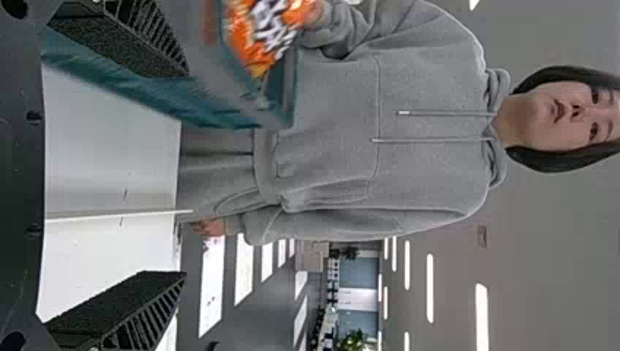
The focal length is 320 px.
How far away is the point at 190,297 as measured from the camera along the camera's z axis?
2.196 metres

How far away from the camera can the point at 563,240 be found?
7.692 feet

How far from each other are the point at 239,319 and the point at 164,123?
310.7 cm

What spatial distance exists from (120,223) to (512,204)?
11.241 ft

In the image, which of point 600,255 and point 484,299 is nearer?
point 600,255

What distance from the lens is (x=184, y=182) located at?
2.163ft

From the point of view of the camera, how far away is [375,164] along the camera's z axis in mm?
610

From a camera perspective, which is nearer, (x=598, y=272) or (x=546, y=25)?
(x=598, y=272)

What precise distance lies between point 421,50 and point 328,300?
9.188 metres

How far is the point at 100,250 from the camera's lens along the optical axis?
1.309 feet

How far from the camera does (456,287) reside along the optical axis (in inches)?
178.56

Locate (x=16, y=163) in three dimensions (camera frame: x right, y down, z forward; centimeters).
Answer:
(-9.6, -0.4, 10.2)

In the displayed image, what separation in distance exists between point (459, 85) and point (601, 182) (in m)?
2.139

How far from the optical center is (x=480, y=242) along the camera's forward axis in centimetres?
376.7

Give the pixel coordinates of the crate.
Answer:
(168, 94)

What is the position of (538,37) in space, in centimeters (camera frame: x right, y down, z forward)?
(198.0, -118.7, 272.0)

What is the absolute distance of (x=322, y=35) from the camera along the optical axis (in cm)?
60.1

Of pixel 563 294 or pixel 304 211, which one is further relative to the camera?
pixel 563 294
